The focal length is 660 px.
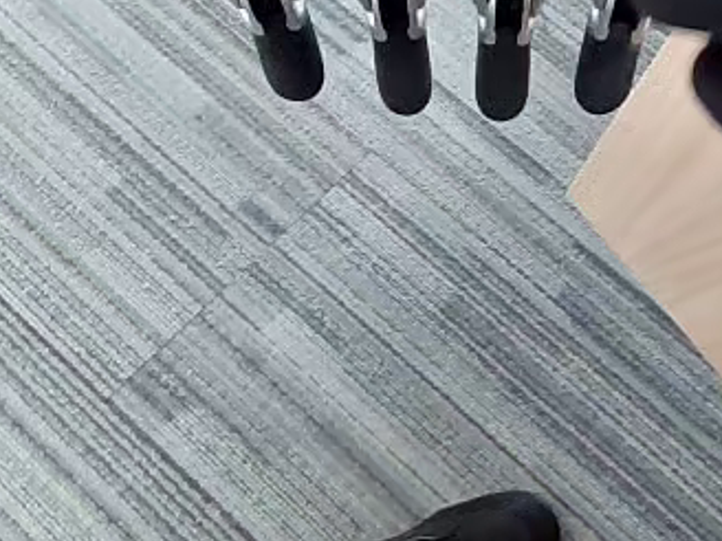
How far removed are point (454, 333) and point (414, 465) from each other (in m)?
0.113

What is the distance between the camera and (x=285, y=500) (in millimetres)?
554

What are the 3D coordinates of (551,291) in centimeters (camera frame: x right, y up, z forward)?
(17.4, -2.0, 59.2)

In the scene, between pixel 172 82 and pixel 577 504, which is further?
pixel 172 82

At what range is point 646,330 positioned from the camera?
578mm

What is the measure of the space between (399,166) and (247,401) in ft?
0.811

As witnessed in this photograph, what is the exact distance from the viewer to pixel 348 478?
556 millimetres

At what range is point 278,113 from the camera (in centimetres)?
65.0

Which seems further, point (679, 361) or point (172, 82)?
point (172, 82)

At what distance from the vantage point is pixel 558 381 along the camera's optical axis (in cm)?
57.0

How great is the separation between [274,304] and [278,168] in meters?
0.129

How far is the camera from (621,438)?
0.555 metres

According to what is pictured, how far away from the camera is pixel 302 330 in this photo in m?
0.591

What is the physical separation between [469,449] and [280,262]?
22.9 cm

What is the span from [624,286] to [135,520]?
44.3 centimetres

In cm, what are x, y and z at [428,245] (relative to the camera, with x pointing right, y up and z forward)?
(6.2, 2.3, 60.9)

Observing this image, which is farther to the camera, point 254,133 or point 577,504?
point 254,133

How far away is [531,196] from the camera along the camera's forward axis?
620 mm

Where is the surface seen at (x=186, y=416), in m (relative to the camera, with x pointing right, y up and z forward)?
(-0.135, -0.115, 0.574)

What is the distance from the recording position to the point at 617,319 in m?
0.582

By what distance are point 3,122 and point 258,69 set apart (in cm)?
22.3
